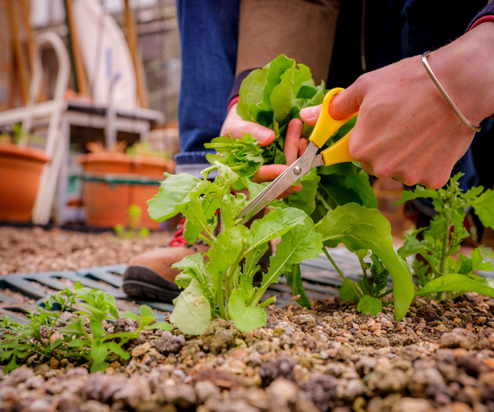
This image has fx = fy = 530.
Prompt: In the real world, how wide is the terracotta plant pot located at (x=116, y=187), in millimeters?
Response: Roughly 277 millimeters.

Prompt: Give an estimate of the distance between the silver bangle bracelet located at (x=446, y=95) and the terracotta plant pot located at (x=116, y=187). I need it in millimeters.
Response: Roughly 1148 millimeters.

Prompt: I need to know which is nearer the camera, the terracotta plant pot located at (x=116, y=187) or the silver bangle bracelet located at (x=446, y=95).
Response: The silver bangle bracelet.

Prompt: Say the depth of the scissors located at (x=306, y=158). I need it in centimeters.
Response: Roughly 46.5 centimeters.

